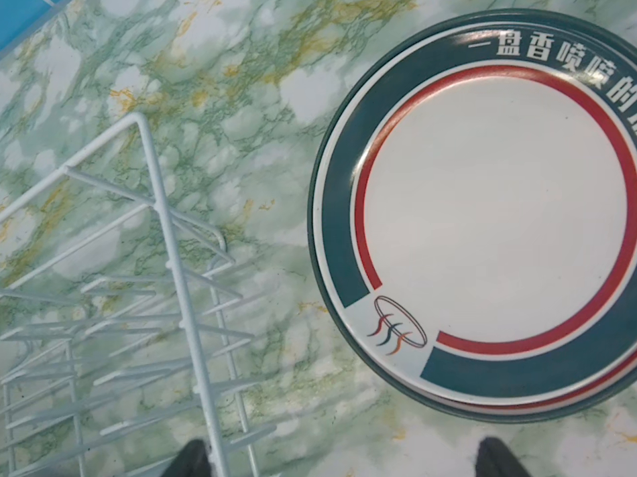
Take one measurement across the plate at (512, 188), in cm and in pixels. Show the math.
Actual size ≈ 19.2 cm
Edge pixels: (506, 421), (518, 10)
Size in the image = √((518 − 506)² + (421 − 10)²) = 411 px
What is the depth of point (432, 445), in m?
0.25
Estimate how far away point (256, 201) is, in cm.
32.2
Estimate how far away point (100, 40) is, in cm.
42.6
